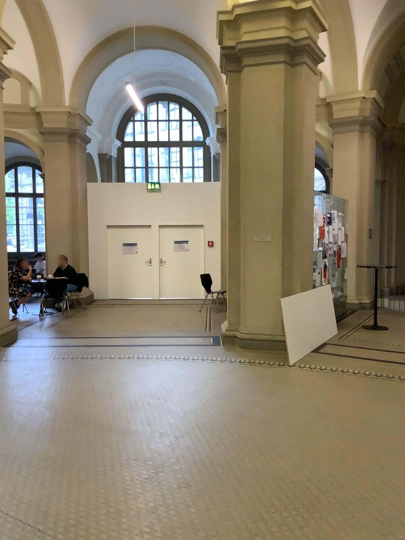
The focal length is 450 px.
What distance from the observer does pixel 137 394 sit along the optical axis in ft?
14.7

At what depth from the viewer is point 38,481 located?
2871 mm

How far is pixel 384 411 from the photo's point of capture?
4.03 meters

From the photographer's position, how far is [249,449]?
3.30 m

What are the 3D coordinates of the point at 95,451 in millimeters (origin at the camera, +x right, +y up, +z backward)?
(-790, -1333, -3273)

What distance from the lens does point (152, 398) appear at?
4352mm

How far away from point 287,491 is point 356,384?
7.55ft

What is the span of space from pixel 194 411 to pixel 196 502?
1.39m

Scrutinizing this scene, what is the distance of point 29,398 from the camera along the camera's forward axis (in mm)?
4363

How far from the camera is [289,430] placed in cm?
363

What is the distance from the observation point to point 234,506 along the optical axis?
8.53 ft

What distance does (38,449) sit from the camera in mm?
3305

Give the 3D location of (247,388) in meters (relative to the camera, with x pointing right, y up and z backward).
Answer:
(0.45, -1.24, -4.64)

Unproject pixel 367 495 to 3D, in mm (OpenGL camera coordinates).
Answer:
(984, -1366, -2701)
